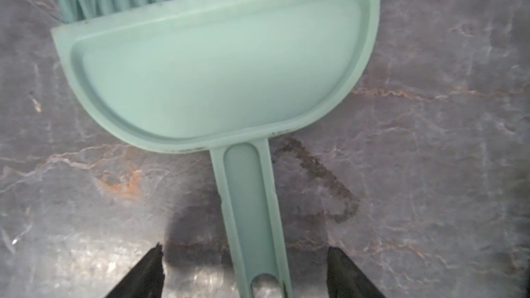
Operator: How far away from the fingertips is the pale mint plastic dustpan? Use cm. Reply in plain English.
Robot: The Euclidean distance from the gripper fingertips to the pale mint plastic dustpan is 7.3 cm.
